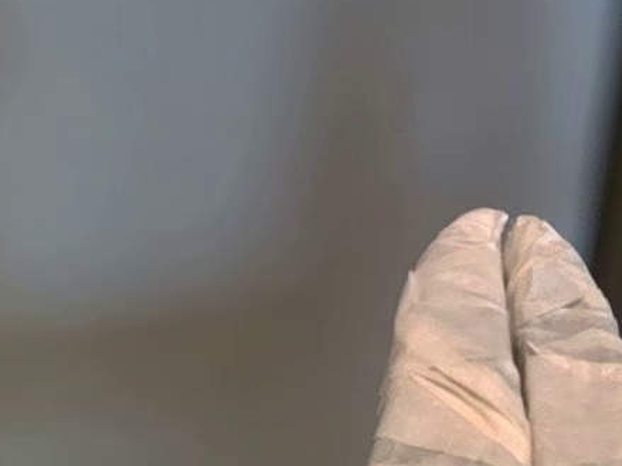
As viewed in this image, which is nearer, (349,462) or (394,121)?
(394,121)

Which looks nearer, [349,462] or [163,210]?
[163,210]

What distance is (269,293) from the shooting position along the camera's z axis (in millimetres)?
707

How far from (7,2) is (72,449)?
0.370 meters

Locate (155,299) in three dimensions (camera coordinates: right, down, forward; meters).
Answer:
(-0.108, 0.046, 0.674)

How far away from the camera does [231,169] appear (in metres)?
0.626

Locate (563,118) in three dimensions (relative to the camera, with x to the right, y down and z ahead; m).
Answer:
(0.185, -0.086, 0.689)

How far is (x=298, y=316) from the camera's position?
0.731 metres

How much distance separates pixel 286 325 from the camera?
0.733m

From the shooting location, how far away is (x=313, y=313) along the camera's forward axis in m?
0.736

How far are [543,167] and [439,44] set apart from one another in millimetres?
155

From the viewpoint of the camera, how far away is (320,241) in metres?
0.689

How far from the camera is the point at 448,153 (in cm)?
67.4

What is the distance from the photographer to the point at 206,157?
2.009ft

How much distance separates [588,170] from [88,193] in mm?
377

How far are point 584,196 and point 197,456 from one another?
0.388 meters

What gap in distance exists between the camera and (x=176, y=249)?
654 mm

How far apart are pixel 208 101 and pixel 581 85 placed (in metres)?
0.272

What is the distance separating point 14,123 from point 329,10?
19.2cm

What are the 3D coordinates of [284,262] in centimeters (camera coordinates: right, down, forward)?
(-2.0, 2.1, 69.1)
